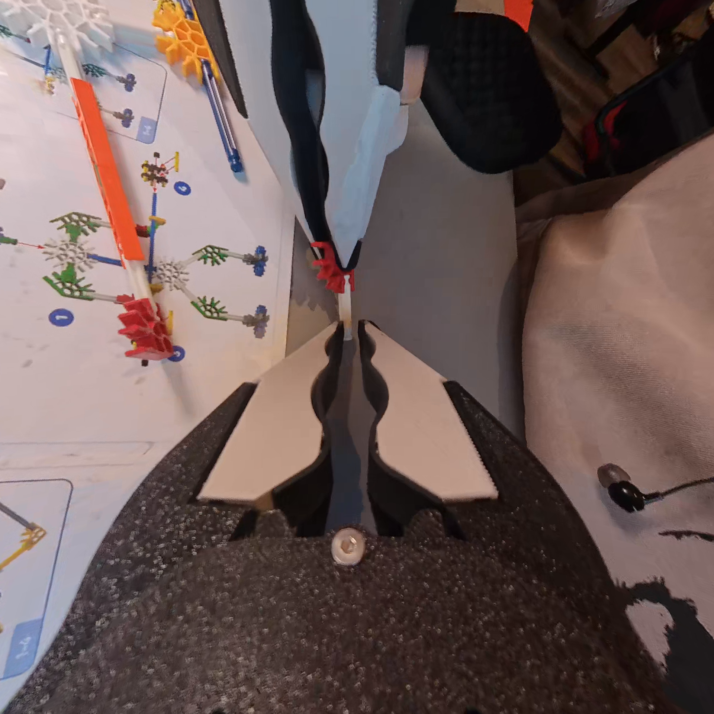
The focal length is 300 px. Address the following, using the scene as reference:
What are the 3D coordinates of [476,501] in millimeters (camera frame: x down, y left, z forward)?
(31, -25, 64)

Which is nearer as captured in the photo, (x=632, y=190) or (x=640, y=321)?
(x=640, y=321)

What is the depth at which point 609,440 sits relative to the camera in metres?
0.165

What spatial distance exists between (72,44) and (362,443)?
0.693 ft

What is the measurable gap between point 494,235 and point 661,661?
0.258 m

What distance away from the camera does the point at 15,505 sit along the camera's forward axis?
9.7 cm

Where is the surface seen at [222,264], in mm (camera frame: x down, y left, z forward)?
(-43, 63, 140)

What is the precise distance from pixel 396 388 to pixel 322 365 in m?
0.027

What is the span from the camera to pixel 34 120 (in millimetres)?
117

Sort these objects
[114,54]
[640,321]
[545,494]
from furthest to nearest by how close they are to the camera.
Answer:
[640,321] → [114,54] → [545,494]

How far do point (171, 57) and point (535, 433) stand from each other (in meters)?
0.282

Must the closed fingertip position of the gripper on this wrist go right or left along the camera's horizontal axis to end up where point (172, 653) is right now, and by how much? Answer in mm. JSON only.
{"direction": "left", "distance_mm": 25}

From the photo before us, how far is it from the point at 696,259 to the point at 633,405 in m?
0.083

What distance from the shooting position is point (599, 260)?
0.616ft

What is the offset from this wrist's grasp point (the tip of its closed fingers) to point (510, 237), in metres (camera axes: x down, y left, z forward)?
(-0.084, -0.126, 0.094)

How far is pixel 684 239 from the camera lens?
16.3cm

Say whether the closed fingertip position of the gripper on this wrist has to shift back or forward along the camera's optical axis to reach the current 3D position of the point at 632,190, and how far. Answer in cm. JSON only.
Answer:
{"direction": "forward", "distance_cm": 4.0}

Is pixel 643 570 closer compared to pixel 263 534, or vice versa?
pixel 263 534

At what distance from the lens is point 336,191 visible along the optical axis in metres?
0.114

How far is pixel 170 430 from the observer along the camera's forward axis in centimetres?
11.9

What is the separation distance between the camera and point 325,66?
9.5 cm

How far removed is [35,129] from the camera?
0.384 feet

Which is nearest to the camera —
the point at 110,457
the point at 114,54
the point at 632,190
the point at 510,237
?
the point at 110,457

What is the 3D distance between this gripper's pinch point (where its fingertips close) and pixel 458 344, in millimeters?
82

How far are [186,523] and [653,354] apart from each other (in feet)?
0.710

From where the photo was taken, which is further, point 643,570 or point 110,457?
point 643,570

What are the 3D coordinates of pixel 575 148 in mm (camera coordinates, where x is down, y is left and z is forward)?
(-1257, -1317, 1809)
